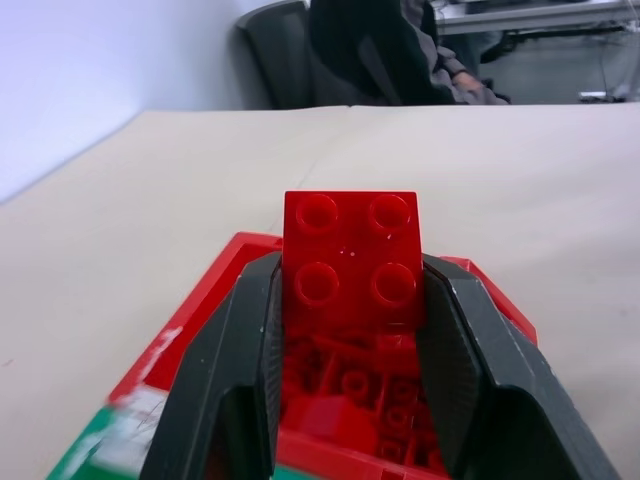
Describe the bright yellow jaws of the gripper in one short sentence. The gripper's jaws are dark grey or black, not yellow.
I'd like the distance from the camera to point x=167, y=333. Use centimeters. about 21.2 cm
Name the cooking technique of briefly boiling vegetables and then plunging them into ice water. blanching
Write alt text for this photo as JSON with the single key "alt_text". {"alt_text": "A dark gripper holds a red studded plastic brick above a red container of similar pieces on a pale table."}
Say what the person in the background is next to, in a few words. a dark chair
